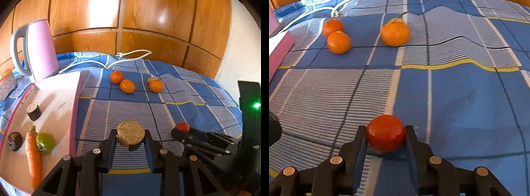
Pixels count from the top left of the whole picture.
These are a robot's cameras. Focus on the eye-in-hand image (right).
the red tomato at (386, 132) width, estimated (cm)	2.9
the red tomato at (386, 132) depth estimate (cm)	10.7
